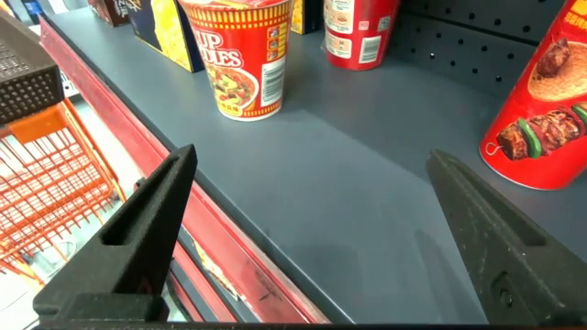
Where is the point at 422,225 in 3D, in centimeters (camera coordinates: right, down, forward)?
(8.9, 4.2, 20.5)

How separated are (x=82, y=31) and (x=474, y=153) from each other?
552 mm

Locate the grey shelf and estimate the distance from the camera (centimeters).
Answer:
[368,202], 22.1 centimeters

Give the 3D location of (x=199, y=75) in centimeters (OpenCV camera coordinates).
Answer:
(-11.2, -10.7, 36.0)

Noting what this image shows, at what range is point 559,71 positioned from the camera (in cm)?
17.8

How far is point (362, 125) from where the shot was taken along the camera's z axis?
0.931ft

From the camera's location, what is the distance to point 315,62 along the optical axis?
0.373 metres

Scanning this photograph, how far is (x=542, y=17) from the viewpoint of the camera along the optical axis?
0.918 ft

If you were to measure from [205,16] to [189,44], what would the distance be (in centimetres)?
14.4

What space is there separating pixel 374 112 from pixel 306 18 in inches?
9.85

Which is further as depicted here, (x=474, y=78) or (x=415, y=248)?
(x=474, y=78)

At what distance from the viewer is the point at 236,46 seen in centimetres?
23.5

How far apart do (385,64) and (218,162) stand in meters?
0.239

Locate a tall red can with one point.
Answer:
(546,109)

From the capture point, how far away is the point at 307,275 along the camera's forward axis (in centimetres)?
18.1

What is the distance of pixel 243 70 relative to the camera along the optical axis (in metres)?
0.252

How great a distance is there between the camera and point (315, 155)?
25.7 cm

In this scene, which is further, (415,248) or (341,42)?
(341,42)

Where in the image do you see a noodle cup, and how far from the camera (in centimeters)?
[244,55], 24.1 centimeters

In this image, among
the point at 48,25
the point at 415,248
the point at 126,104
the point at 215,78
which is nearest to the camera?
the point at 415,248
